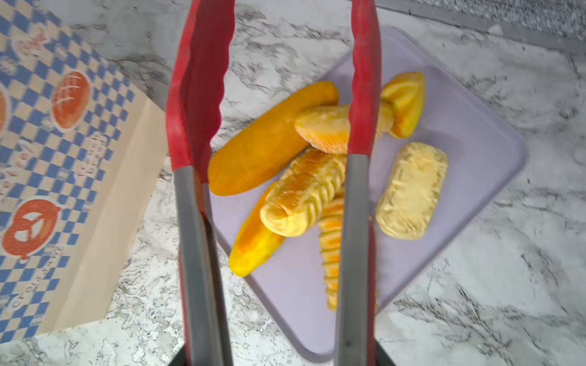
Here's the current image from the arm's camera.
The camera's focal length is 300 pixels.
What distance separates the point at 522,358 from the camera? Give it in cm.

Roughly 34 centimetres.

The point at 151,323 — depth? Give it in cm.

Depth: 39 centimetres.

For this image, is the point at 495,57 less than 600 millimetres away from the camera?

Yes.

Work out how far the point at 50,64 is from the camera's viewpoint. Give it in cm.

About 23 centimetres.

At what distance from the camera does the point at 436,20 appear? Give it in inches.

The point at 436,20 sits about 18 inches away.

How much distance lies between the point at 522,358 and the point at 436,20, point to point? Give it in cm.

My estimate is 44 centimetres.

